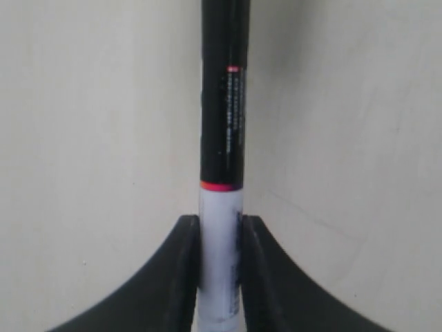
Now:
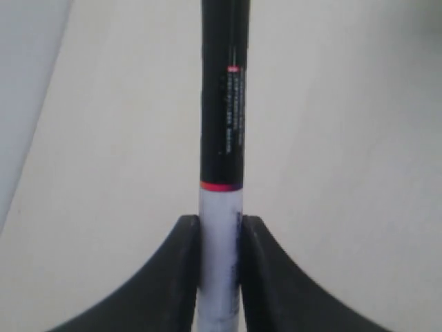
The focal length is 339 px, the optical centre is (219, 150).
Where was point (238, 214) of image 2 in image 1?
moved
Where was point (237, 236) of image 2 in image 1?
moved
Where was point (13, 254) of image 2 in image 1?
out of view
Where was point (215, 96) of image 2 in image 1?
moved
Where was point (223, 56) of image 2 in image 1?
moved
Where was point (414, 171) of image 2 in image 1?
out of view
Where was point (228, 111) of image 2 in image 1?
moved
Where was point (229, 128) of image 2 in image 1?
moved
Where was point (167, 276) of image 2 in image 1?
on the gripper
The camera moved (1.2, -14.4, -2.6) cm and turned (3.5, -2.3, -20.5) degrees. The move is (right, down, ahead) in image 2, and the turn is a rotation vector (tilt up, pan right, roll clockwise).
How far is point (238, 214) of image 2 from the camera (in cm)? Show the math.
Same point in image 1: it moved, so can't triangulate
Depth ~ 10.5 cm
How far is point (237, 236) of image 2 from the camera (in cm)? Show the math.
Same point in image 1: it moved, so can't triangulate
Depth ~ 10.5 cm
